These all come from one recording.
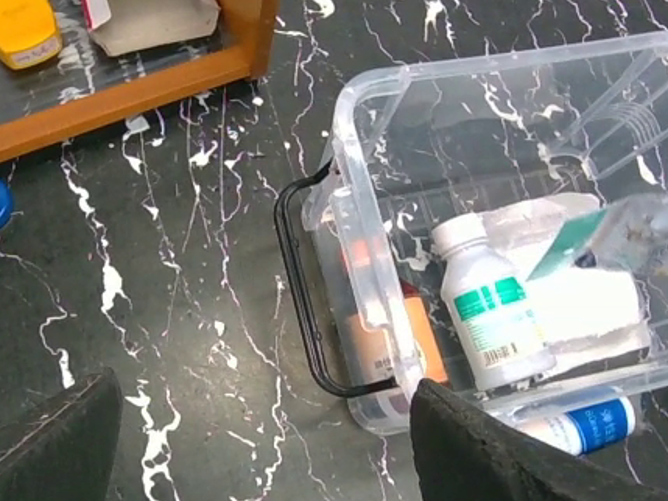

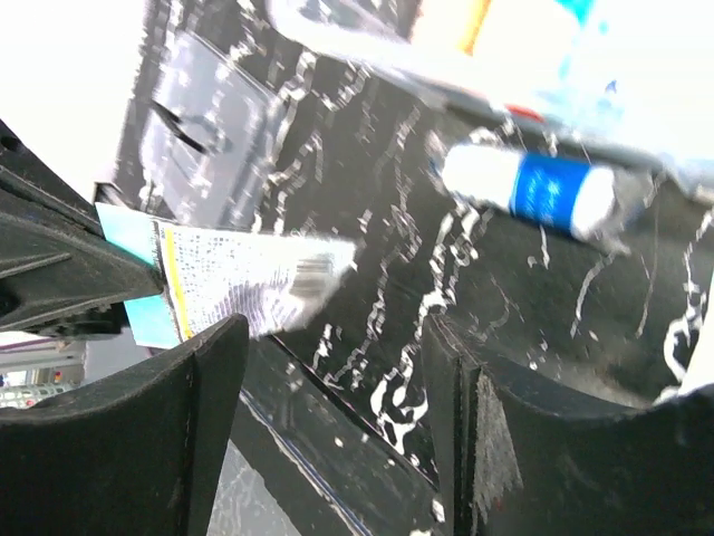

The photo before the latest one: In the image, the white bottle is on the right.
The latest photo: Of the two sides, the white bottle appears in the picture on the right.
